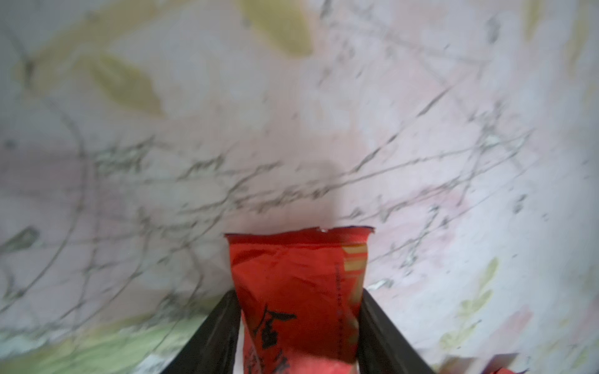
the point at (265, 342) depth	3 inches
depth reading for the point at (494, 83)	4 inches
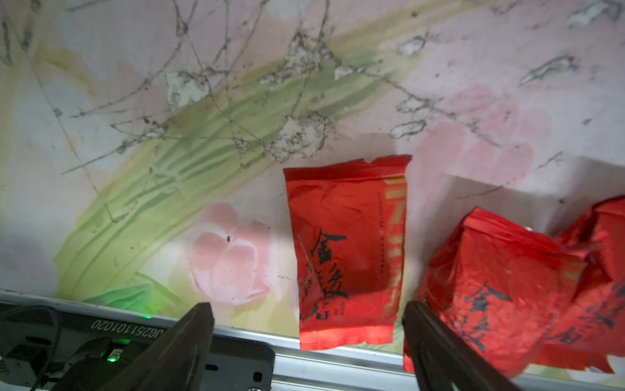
the point at (367, 321) depth	5 inches
depth reading for the point at (148, 49)	3 inches
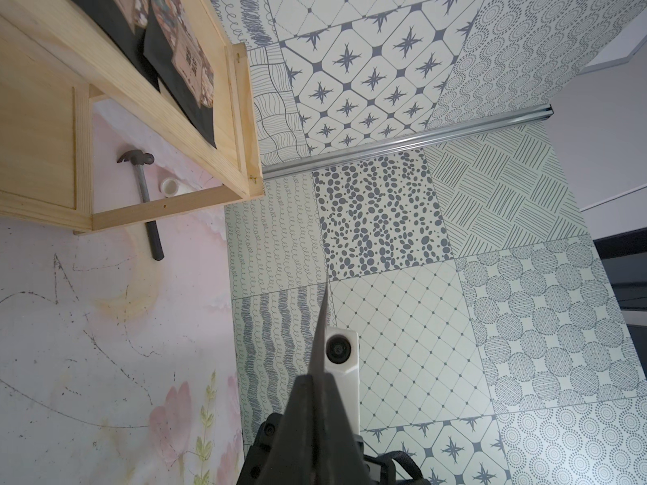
the point at (582, 453) depth	25 inches
depth reading for the point at (483, 267)	29 inches
